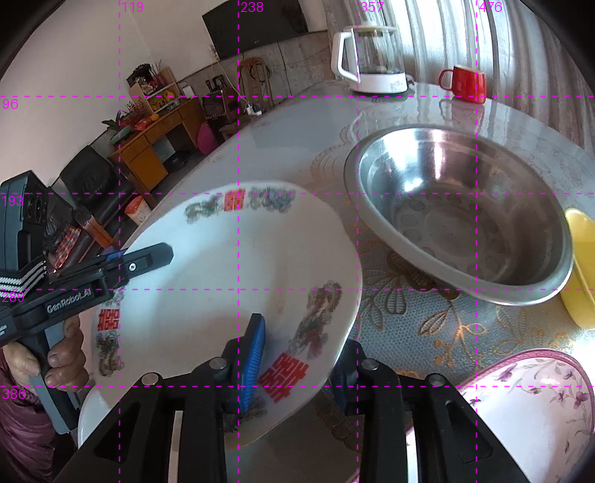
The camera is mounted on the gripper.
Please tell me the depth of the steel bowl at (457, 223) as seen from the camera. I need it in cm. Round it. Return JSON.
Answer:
{"result_cm": 15}
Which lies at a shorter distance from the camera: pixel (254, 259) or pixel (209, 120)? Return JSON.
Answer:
{"result": "pixel (254, 259)"}
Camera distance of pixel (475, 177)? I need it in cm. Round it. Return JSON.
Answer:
{"result_cm": 14}
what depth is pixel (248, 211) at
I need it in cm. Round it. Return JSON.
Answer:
{"result_cm": 18}
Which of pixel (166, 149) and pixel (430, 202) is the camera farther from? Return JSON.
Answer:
{"result": "pixel (166, 149)"}
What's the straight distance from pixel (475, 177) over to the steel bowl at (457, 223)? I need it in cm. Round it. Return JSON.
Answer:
{"result_cm": 5}
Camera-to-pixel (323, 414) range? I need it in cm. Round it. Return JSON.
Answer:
{"result_cm": 10}
